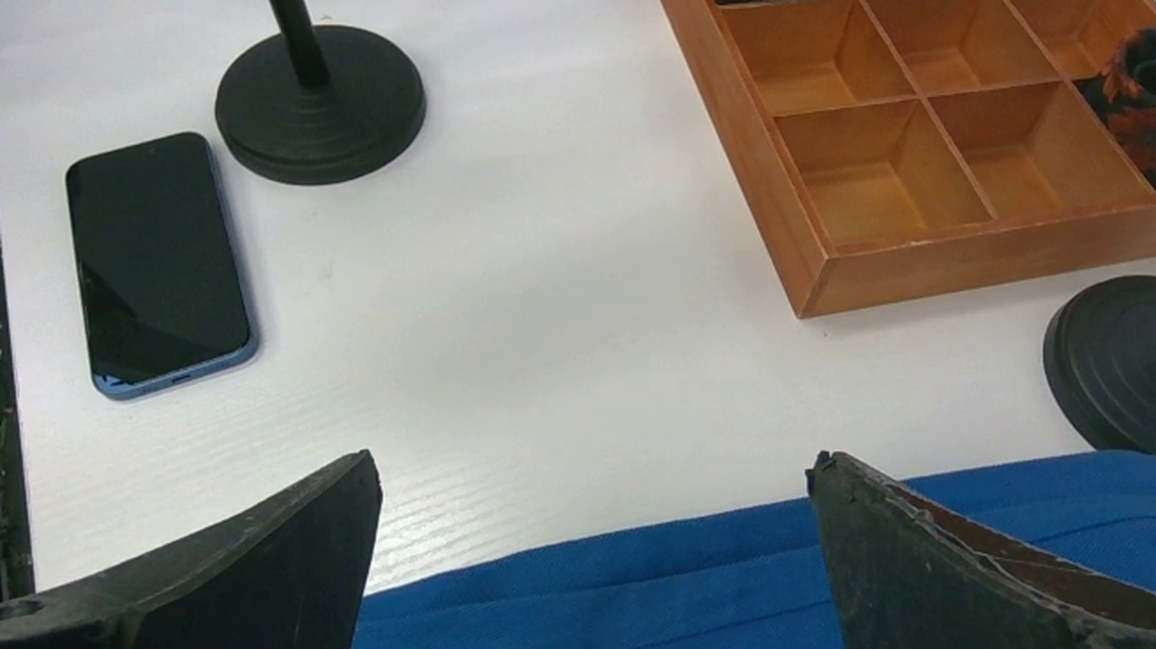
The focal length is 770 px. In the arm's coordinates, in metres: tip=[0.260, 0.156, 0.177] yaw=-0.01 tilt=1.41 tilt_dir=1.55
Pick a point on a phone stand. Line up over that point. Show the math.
Phone stand: at (318, 92)
Where the gripper would land: (570, 621)
Offset right in the image: about -0.140 m
Offset up in the image: about 0.278 m
Image right, in the arm's axes = (cos(yaw), sin(yaw)) = (cos(-0.01), sin(-0.01)) = (1.000, -0.010)
Image up, in the arm's axes = (-sin(yaw), cos(yaw)) = (0.010, 1.000)
Move = offset right * image right + offset up * image up = -0.140 * (1.000, -0.010) + 0.278 * (0.010, 1.000) = (-0.137, 0.279) m
Target = tip + move = (0.260, 0.156) + (-0.137, 0.279) = (0.123, 0.435) m
Distance to move = sqrt((-0.137)^2 + 0.279^2) = 0.311 m
Lined up already (within 0.02 m)? 0.311 >= 0.02, so no
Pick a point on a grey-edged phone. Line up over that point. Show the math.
Grey-edged phone: at (168, 318)
Where the gripper would land: (570, 621)
Offset right in the image: about -0.187 m
Offset up in the image: about 0.139 m
Image right, in the arm's axes = (cos(yaw), sin(yaw)) = (cos(-0.01), sin(-0.01)) = (1.000, -0.010)
Image up, in the arm's axes = (-sin(yaw), cos(yaw)) = (0.010, 1.000)
Move = offset right * image right + offset up * image up = -0.187 * (1.000, -0.010) + 0.139 * (0.010, 1.000) = (-0.186, 0.141) m
Target = tip + move = (0.260, 0.156) + (-0.186, 0.141) = (0.074, 0.297) m
Distance to move = sqrt((-0.186)^2 + 0.141^2) = 0.233 m
Lined up already (within 0.02 m)? 0.233 >= 0.02, so no
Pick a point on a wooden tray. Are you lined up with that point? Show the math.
Wooden tray: at (936, 175)
Where the gripper would land: (570, 621)
Offset right in the image: about 0.182 m
Offset up in the image: about 0.223 m
Image right, in the arm's axes = (cos(yaw), sin(yaw)) = (cos(-0.01), sin(-0.01)) = (1.000, -0.010)
Image up, in the arm's axes = (-sin(yaw), cos(yaw)) = (0.010, 1.000)
Move = offset right * image right + offset up * image up = 0.182 * (1.000, -0.010) + 0.223 * (0.010, 1.000) = (0.184, 0.221) m
Target = tip + move = (0.260, 0.156) + (0.184, 0.221) = (0.444, 0.377) m
Distance to move = sqrt(0.184^2 + 0.221^2) = 0.288 m
Lined up (within 0.02 m)? 0.288 >= 0.02, so no
